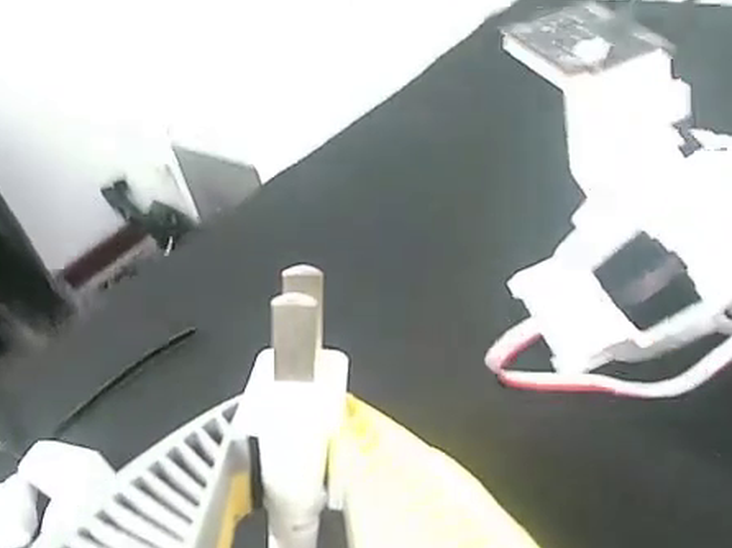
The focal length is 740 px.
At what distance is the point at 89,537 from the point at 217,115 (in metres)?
1.275

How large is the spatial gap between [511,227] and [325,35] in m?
0.626

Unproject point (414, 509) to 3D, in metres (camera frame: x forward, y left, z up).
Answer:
(0.097, -0.006, -0.031)

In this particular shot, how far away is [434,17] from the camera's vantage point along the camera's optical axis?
910mm

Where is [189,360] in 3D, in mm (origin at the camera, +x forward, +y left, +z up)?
(470, 113, -55)

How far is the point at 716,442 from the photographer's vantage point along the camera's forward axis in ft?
1.134

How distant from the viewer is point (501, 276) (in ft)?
1.531

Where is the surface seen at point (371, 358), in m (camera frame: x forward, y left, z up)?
(0.435, -0.003, -0.049)

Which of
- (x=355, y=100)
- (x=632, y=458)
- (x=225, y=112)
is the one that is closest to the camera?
(x=632, y=458)

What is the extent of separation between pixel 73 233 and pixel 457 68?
120.9cm

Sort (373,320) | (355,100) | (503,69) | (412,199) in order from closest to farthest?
(373,320) < (412,199) < (503,69) < (355,100)

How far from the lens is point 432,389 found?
407 millimetres

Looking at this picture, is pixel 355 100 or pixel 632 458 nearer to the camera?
pixel 632 458

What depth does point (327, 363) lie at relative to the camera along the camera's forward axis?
0.429 feet

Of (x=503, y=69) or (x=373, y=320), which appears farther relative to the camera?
(x=503, y=69)

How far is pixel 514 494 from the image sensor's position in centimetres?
34.6

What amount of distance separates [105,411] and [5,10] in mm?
1167

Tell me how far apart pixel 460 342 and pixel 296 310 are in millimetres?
318

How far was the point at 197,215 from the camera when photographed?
1.484m

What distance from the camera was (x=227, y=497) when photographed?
0.349 ft

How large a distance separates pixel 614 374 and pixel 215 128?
1062mm

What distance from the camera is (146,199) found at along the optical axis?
1597 millimetres
